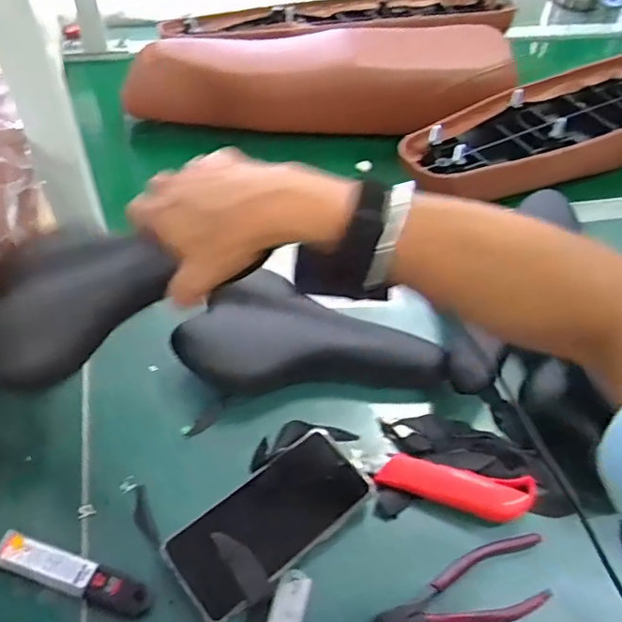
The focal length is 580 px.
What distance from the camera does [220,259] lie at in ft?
1.123

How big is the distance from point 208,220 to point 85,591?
29.4 centimetres

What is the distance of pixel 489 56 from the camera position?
84.0cm

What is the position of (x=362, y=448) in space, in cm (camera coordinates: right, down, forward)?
(4.8, 12.7, 52.8)

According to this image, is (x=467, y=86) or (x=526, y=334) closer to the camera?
(x=526, y=334)

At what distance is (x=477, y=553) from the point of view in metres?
0.462

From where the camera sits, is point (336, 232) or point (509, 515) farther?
point (509, 515)

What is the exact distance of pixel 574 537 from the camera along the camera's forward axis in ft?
1.461

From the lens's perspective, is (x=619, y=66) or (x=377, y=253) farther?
(x=619, y=66)

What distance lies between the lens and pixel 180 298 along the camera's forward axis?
365mm

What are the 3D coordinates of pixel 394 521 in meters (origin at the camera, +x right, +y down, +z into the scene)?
(0.071, 0.178, 0.484)

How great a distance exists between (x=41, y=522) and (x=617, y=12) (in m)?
1.683

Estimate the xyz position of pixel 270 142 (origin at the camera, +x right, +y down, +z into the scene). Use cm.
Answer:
(-6.4, -26.8, 92.9)

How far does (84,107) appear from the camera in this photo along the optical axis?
1.093 m

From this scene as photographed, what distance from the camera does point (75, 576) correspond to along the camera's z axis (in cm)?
42.6

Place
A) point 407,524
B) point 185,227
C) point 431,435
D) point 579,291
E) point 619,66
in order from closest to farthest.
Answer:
point 579,291
point 185,227
point 407,524
point 431,435
point 619,66

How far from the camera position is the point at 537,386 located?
0.538m

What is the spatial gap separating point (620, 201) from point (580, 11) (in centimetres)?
66.4

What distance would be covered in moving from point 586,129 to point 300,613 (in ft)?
2.740

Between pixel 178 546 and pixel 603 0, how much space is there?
1.576 m

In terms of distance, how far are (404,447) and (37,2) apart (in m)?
0.978

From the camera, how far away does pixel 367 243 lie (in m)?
0.321

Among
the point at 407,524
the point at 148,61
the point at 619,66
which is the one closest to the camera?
the point at 407,524
